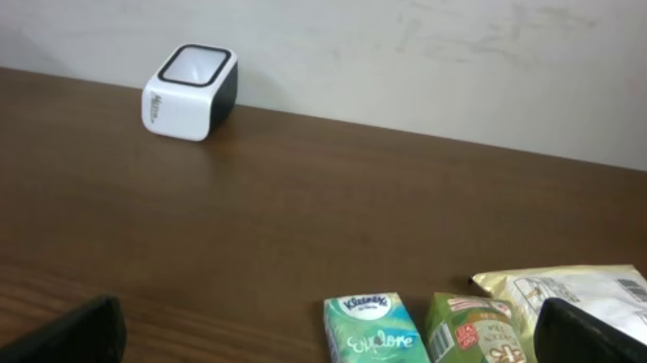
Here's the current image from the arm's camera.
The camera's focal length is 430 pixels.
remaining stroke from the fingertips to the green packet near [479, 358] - 9.9 cm
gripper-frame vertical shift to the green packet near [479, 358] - down 12.7 cm
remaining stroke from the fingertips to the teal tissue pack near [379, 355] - 11.3 cm
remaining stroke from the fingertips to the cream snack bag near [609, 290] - 16.3 cm
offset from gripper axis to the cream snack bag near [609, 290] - right 19.8 cm and down 13.4 cm
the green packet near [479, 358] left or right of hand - right
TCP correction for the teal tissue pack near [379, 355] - right 3.1 cm and down 14.2 cm
